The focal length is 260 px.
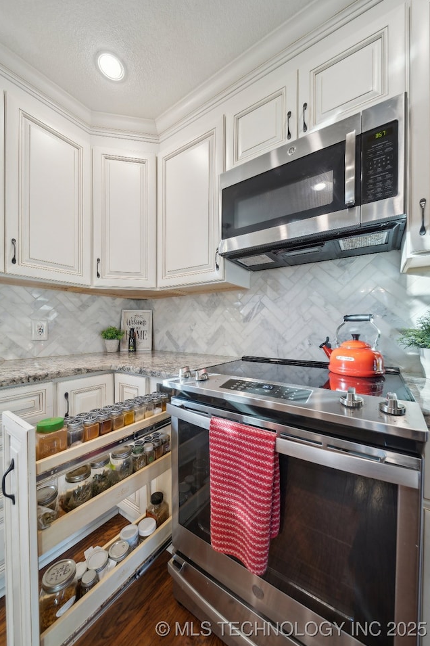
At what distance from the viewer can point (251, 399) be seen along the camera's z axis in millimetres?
786

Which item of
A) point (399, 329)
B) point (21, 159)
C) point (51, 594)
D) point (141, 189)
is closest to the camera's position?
point (51, 594)

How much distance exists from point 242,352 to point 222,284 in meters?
0.46

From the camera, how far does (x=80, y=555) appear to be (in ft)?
4.30

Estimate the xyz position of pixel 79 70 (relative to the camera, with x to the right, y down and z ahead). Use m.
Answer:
(-0.73, -1.36, 1.38)

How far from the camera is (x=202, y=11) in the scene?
1105mm

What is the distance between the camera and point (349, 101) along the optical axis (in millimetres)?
1010

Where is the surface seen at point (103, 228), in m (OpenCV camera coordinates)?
(-0.76, -0.64, 1.72)

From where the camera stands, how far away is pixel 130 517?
60.2 inches

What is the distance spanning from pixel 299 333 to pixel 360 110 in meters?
1.00

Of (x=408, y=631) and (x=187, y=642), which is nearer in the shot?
(x=408, y=631)

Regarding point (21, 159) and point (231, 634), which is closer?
point (231, 634)

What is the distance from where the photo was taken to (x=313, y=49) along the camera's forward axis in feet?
3.67

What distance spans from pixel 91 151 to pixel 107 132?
18 cm

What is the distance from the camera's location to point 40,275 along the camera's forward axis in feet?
4.80

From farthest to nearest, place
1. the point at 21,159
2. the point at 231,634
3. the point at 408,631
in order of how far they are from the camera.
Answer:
the point at 21,159, the point at 231,634, the point at 408,631

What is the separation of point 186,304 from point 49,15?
1566 mm

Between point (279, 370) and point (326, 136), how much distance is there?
1.01 meters

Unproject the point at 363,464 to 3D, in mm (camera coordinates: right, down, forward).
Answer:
(349, 333, 600)

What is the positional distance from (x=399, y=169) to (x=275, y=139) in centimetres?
58

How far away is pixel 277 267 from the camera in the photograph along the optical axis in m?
1.54

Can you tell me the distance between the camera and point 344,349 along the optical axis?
104 cm

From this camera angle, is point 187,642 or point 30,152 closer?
point 187,642
